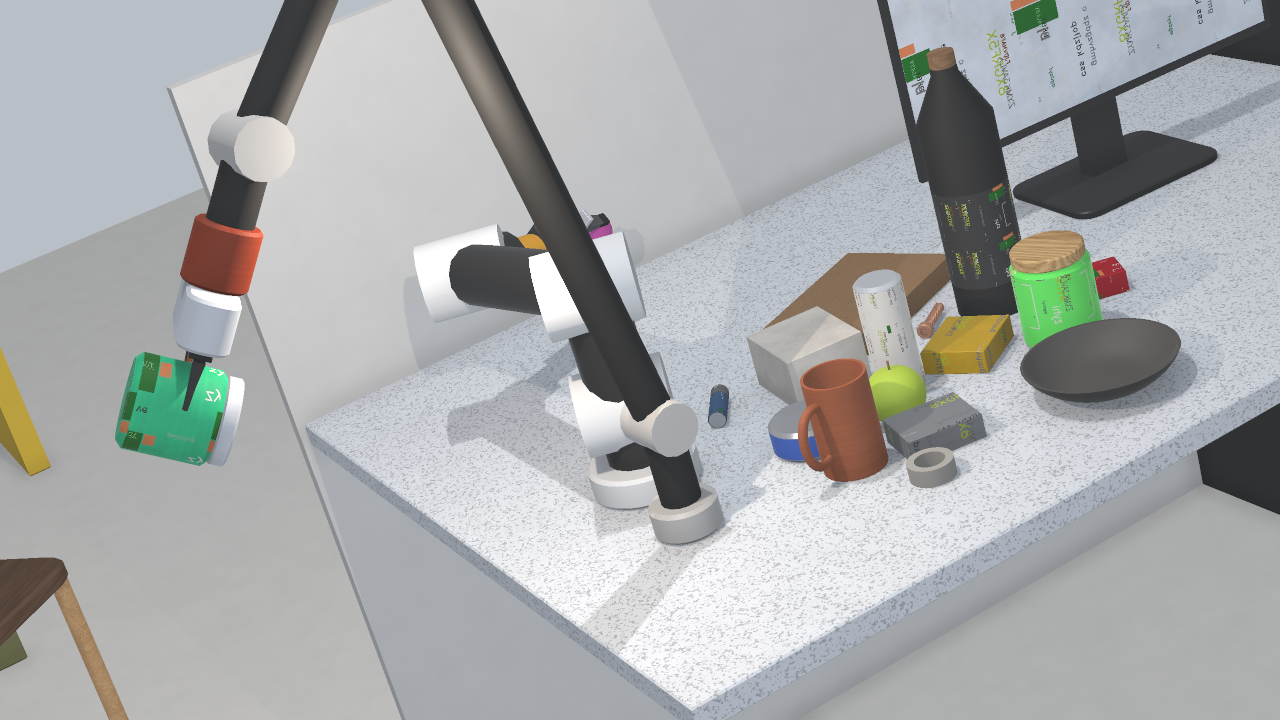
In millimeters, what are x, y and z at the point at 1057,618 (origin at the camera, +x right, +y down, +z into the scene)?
(632, 391, 3323)

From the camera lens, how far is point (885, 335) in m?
2.35

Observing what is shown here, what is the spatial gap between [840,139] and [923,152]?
24.03 inches

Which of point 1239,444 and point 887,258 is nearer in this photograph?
point 887,258

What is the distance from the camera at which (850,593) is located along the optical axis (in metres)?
2.05

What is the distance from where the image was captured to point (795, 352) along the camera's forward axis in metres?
2.41

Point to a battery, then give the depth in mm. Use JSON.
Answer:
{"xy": [718, 406], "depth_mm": 2441}

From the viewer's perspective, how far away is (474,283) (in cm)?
242.6

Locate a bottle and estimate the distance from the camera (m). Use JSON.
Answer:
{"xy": [968, 188], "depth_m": 2.436}

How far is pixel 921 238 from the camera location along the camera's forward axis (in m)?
2.77

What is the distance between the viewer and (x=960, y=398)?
2285mm

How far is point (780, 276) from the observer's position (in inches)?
109.67

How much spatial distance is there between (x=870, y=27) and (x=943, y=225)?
638 millimetres

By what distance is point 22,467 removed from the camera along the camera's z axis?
4990 mm

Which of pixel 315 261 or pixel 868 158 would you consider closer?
pixel 315 261

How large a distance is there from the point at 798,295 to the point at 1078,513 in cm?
68.0

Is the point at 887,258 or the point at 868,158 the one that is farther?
the point at 868,158

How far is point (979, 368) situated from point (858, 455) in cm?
22.9

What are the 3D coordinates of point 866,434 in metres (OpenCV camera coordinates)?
(0.230, 0.076, 2.229)
